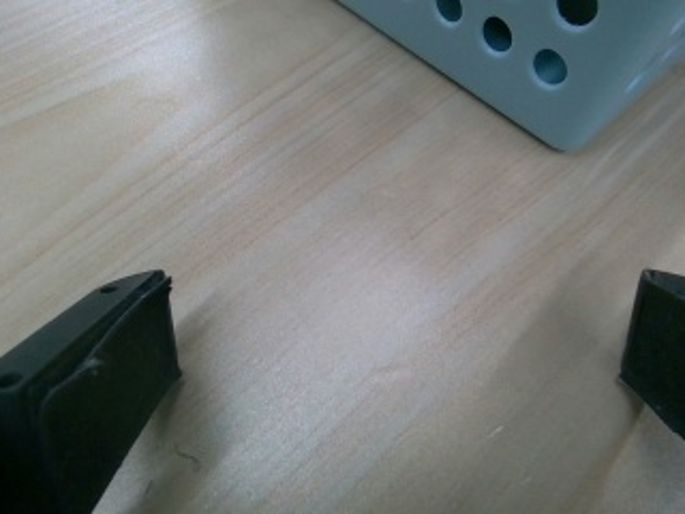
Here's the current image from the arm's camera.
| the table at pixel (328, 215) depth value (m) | 0.11 |
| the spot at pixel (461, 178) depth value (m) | 0.11 |
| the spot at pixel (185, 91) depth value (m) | 0.13 |
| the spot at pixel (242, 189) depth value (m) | 0.11 |
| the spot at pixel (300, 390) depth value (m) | 0.09 |
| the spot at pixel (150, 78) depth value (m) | 0.13 |
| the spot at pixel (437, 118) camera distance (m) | 0.12 |
